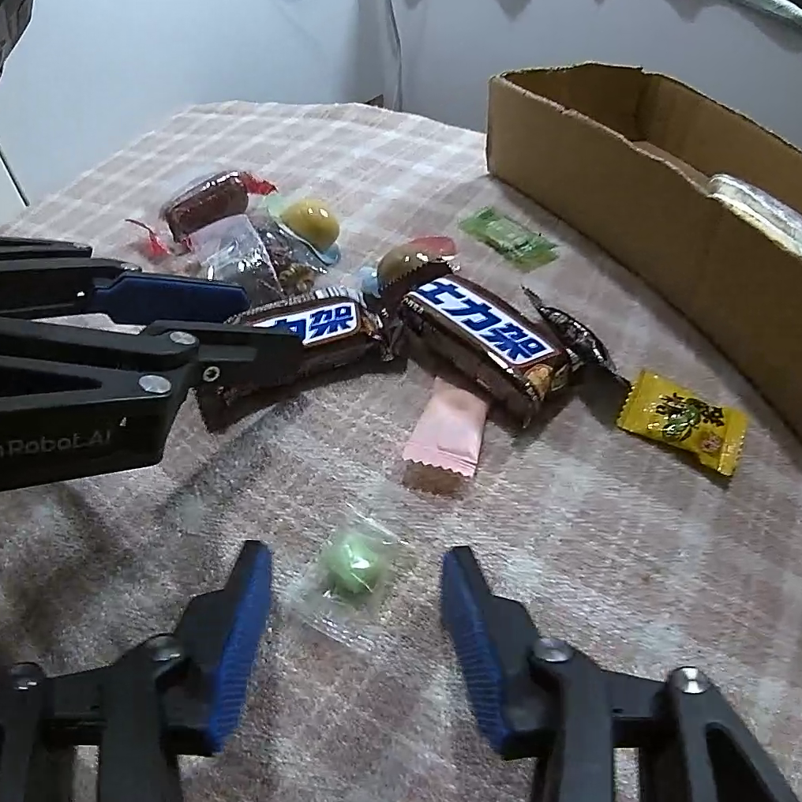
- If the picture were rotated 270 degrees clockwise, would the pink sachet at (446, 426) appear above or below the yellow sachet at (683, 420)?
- Below.
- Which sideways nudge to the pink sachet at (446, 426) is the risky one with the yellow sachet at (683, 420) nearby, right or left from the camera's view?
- Right.
